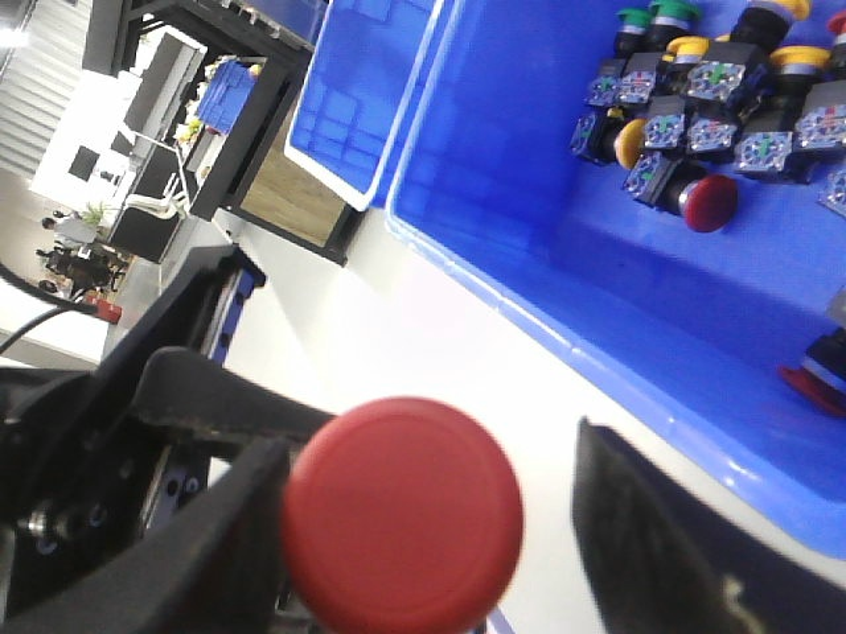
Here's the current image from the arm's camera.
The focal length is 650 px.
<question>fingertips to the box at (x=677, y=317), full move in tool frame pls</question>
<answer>6.8 in to the right, 3.8 in down, 12.7 in forward.</answer>
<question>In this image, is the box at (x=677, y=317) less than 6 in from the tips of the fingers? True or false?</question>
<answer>False.</answer>
